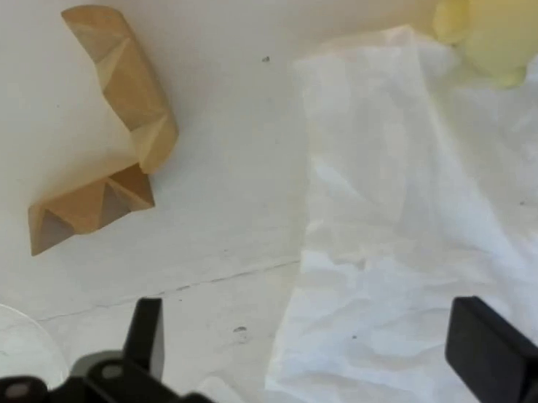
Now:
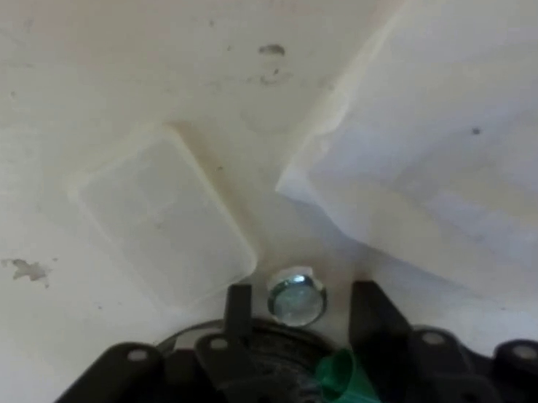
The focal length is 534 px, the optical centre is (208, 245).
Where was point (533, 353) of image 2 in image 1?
on the gripper
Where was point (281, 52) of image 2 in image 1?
[243, 329]
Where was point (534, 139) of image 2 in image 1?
[384, 334]
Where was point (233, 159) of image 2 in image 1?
[237, 381]
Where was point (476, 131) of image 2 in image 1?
[353, 339]
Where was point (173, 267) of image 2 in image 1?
out of view
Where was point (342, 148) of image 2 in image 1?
[288, 365]
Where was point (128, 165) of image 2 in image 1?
hidden
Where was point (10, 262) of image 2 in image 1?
out of view
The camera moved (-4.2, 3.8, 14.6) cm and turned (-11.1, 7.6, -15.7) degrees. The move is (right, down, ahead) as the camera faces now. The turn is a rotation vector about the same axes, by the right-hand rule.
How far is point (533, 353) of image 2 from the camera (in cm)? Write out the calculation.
Match in image 1: it moves with the camera, so can't triangulate
Depth: about 11.8 cm
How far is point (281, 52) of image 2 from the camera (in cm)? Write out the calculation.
Match in image 1: (243, 329)
Lens distortion: small
Without the rotation = (243, 329) rotated by (11.1, -7.6, 15.7) degrees = (163, 223)
Shift in y = 223 - 52 = 171 px
Pixels from centre = 223 - 245 = -22 px
Depth = (focal length * move down - pixels from centre * move ahead) / shift = (534 * 3.8 - (-22) * 14.6) / 171 = (2029.2 - (-321.2)) / 171 = 2350.4 / 171 = 13.7 cm
